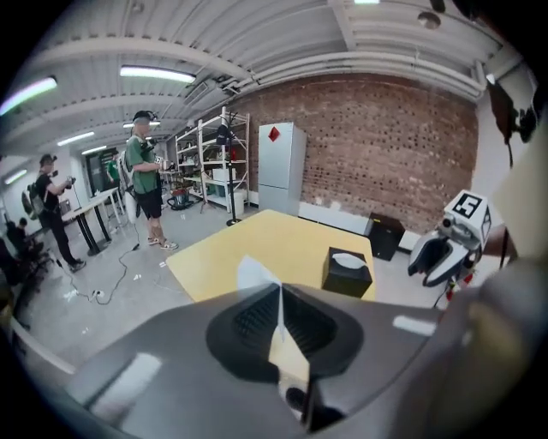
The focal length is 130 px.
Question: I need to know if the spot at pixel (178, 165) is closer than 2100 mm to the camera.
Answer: No

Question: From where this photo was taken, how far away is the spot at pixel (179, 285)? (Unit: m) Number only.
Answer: 0.989

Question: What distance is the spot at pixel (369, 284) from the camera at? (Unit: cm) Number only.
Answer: 25.1

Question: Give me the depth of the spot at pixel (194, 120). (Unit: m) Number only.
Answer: 3.341

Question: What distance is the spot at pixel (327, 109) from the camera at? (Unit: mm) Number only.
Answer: 1495

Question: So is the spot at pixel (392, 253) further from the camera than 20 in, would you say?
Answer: Yes

